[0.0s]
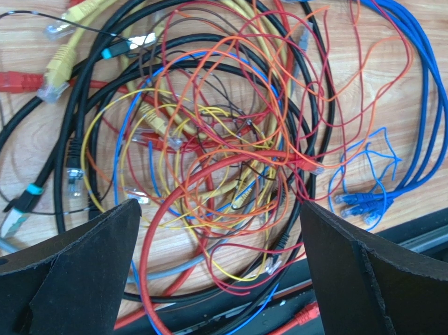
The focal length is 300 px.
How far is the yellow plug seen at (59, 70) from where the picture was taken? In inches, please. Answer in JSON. {"estimate_in": 8.1}
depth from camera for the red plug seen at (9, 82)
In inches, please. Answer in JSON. {"estimate_in": 8.1}
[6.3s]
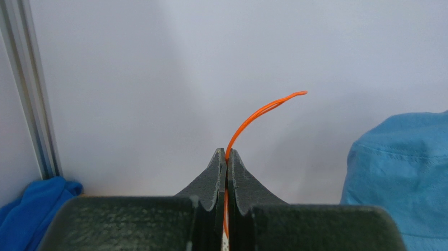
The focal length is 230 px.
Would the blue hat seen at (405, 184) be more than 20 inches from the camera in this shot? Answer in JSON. {"estimate": false}
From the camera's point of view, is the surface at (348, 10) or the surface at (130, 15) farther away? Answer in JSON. {"estimate": "surface at (130, 15)"}
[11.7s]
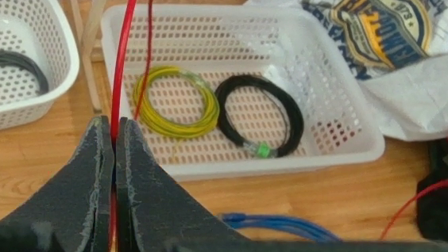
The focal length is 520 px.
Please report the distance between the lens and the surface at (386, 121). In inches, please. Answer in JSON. {"estimate_in": 32.9}
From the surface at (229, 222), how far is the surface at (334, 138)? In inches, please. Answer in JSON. {"estimate_in": 8.1}
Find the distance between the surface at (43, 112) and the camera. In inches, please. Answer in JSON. {"estimate_in": 25.4}
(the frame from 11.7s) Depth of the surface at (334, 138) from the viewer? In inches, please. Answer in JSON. {"estimate_in": 30.8}
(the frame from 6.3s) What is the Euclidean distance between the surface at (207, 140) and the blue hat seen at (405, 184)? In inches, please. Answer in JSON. {"estimate_in": 12.7}
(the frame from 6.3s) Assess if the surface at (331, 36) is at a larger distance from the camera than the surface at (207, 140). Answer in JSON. {"estimate": false}
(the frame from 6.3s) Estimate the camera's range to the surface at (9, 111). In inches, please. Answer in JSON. {"estimate_in": 17.0}
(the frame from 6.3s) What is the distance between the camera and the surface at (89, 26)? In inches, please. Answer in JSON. {"estimate_in": 14.9}
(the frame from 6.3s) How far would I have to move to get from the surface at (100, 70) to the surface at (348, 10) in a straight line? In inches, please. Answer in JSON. {"estimate_in": 16.1}
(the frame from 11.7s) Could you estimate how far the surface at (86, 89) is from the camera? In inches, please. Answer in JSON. {"estimate_in": 28.4}
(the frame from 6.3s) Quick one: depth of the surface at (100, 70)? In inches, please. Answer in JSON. {"estimate_in": 16.5}
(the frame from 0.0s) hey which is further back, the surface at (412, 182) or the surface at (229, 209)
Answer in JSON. {"estimate": "surface at (412, 182)"}
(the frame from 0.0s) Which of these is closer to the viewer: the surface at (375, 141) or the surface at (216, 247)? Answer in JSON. {"estimate": "surface at (216, 247)"}
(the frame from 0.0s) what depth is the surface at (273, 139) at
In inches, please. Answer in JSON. {"estimate_in": 11.4}
